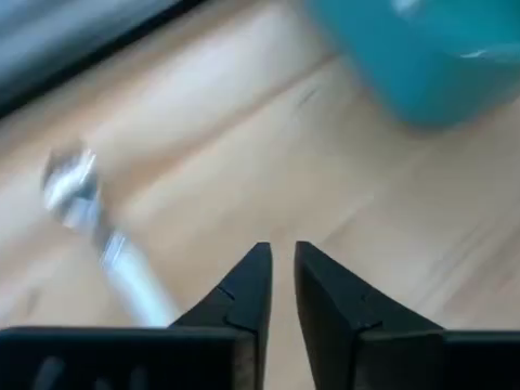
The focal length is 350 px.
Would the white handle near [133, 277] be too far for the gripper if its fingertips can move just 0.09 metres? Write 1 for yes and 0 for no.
1
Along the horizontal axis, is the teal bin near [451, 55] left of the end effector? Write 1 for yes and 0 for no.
0
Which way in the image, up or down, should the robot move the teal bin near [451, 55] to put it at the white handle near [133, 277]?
down
